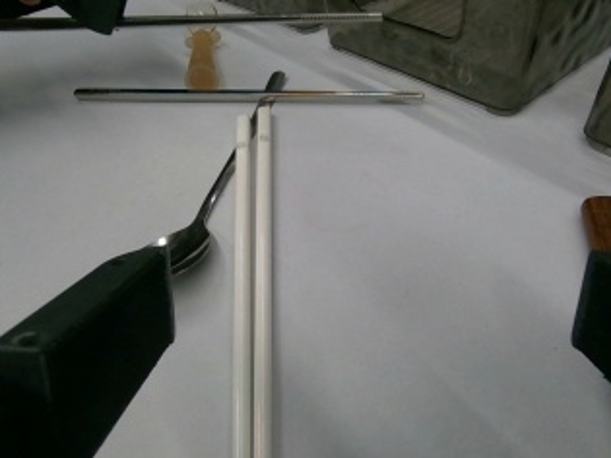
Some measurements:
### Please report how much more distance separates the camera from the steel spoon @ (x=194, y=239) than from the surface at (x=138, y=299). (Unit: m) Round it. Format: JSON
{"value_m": 0.10}

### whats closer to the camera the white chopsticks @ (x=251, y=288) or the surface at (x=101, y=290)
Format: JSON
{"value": "surface at (x=101, y=290)"}

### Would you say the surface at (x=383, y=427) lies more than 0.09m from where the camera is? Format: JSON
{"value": true}

